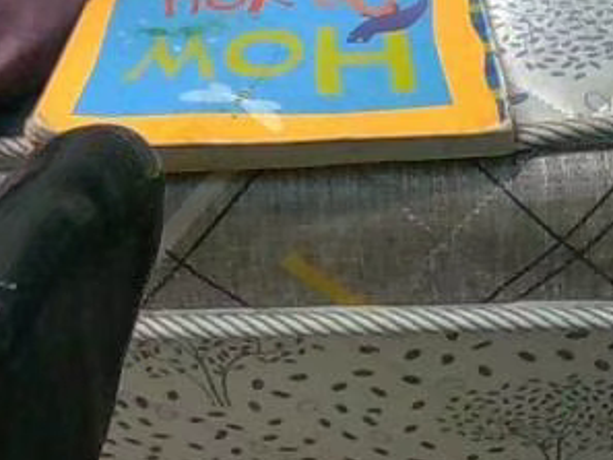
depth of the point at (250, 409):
37 cm
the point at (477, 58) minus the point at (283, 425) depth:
-8 cm
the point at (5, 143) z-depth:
32 cm
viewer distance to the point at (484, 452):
39 cm
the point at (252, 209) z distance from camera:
30 cm
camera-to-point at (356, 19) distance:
33 cm
